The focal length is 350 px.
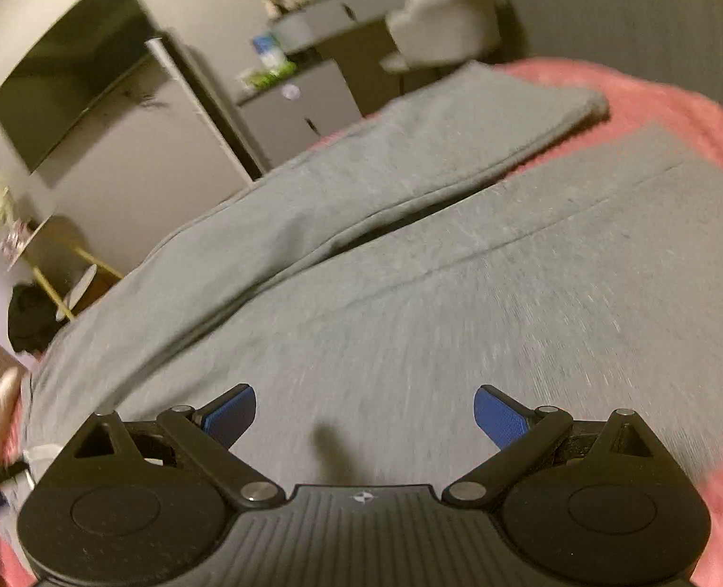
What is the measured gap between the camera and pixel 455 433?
6.11 inches

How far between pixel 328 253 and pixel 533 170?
0.613 feet

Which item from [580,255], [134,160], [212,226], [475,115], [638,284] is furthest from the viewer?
[134,160]

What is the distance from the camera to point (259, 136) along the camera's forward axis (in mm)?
1228

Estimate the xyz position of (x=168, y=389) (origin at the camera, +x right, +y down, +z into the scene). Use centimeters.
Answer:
(-15.4, 7.5, 24.3)

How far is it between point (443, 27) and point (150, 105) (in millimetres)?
1421

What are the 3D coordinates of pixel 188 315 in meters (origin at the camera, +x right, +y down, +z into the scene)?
(-0.152, 0.018, 0.284)

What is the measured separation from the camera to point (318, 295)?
25.3cm

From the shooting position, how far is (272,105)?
1.16 meters

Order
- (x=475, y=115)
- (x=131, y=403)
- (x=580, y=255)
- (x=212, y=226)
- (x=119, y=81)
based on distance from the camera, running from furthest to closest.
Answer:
(x=119, y=81)
(x=212, y=226)
(x=475, y=115)
(x=131, y=403)
(x=580, y=255)

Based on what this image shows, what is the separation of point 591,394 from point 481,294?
0.09 metres

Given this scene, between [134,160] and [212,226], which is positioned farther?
[134,160]

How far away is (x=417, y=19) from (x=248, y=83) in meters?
0.80

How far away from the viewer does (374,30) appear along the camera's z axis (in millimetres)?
1061

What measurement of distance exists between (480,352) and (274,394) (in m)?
0.13

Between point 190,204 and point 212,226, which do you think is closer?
point 212,226

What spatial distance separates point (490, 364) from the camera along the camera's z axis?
0.17 m

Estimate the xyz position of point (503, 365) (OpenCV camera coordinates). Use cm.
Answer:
(7.4, 3.7, 17.1)

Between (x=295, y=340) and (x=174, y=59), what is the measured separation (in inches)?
58.14

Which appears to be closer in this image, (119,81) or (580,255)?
(580,255)

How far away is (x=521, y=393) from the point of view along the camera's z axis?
16.1 cm

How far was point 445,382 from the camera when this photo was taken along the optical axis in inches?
6.90

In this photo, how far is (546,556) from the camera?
0.04 m
